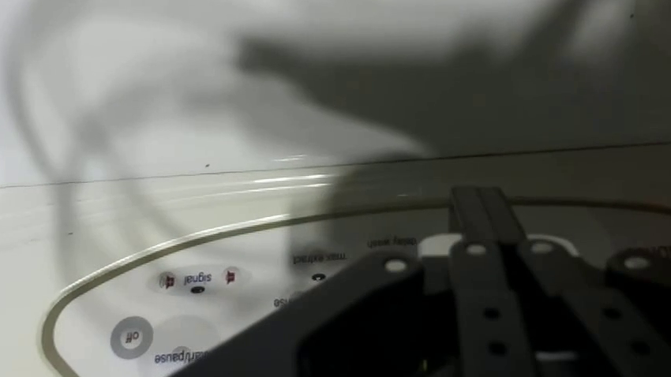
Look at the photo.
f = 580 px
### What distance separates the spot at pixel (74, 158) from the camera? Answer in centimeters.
About 29.2 cm from the camera.

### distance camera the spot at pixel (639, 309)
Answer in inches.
Approximately 3.9 in.

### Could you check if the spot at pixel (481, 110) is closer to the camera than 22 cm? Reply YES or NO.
NO.

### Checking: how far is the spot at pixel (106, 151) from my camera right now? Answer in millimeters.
Maybe 289 mm.

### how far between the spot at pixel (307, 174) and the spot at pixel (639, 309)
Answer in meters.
I'd say 0.214 m.

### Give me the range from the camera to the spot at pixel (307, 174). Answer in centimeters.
The camera is 30.0 cm from the spot at pixel (307, 174).

